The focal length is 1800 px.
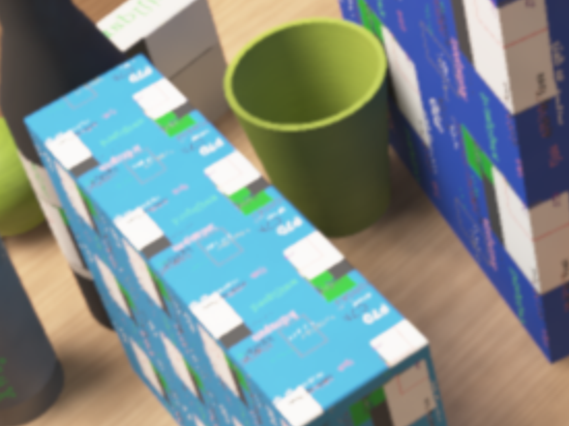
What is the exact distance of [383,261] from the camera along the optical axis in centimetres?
88.2

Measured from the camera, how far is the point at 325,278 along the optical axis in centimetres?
65.6

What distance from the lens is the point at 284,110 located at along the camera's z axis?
90.4cm

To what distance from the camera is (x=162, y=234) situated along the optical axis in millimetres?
687

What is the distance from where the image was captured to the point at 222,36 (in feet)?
3.354

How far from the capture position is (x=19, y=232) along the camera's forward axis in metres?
0.931

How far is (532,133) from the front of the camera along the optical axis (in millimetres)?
713
